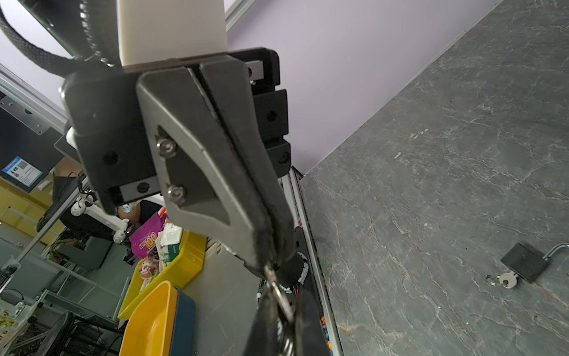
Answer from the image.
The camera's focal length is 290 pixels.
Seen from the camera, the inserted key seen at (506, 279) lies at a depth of 34.3 centimetres.
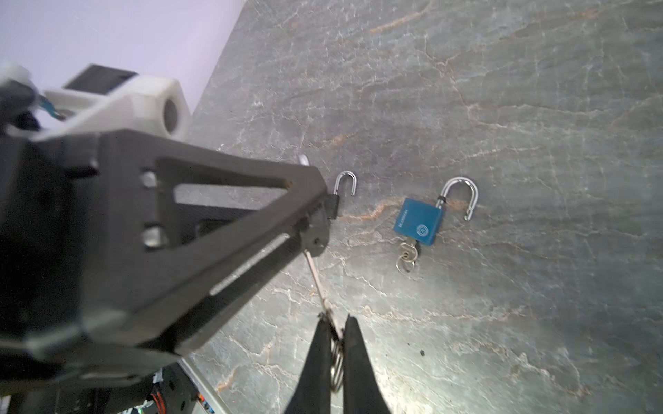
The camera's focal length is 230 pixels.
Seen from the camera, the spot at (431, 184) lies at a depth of 24.5 centimetres.
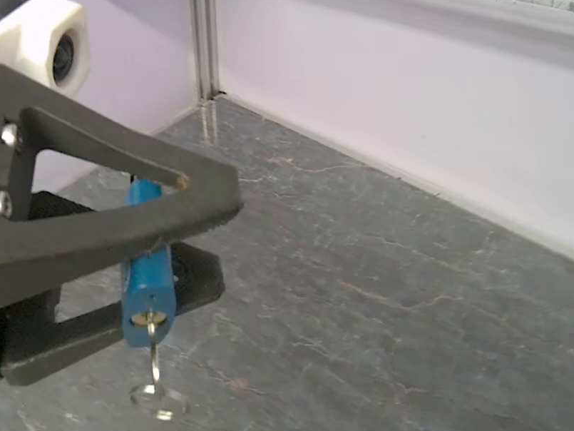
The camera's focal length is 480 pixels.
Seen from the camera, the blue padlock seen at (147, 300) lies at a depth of 12.5 centimetres.
